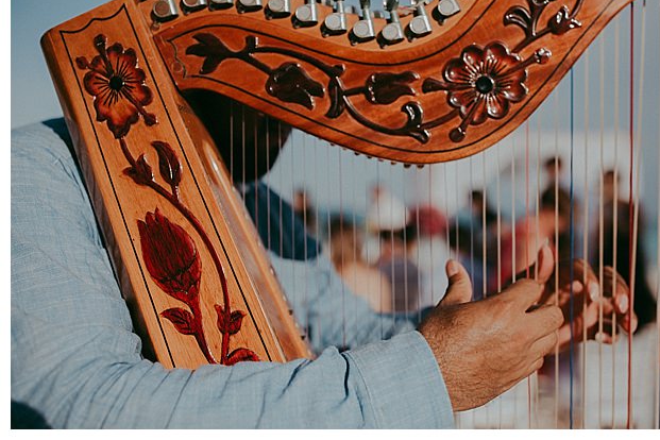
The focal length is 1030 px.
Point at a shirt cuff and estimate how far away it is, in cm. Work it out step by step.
Location: (403, 383)
Edge pixels: (369, 344), (442, 427)
Size in pixels = √((442 − 369)² + (427 − 344)²) = 111 px
Actual size ≈ 9.4 cm
Depth = focal length × actual size / size in pixels = 1030 × 9.4 / 111 = 87.2 cm
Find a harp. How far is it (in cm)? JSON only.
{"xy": [367, 114], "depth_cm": 92.2}
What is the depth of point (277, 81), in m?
0.937
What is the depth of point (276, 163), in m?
1.032
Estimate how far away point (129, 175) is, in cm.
93.5
